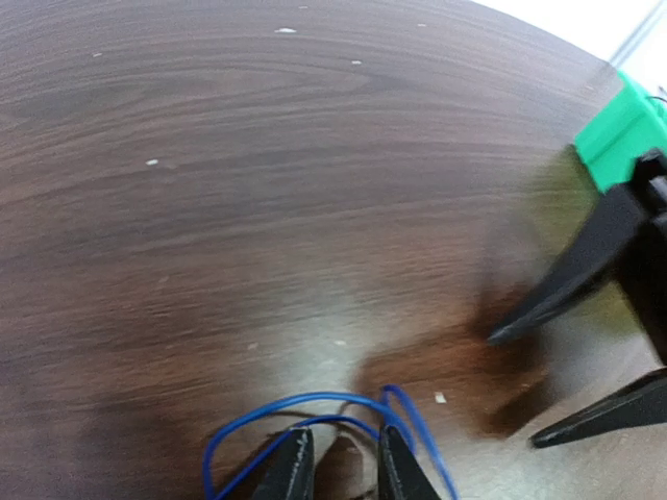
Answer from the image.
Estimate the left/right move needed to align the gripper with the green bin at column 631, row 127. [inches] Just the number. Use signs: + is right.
8.3
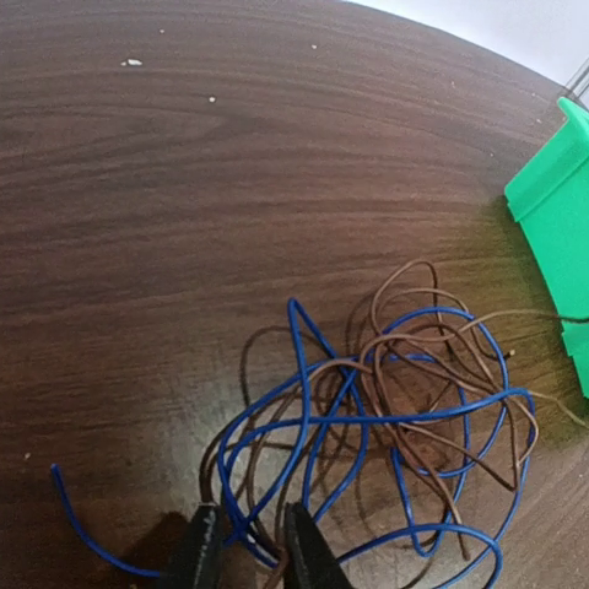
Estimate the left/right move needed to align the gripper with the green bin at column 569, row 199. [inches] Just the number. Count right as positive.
7.1
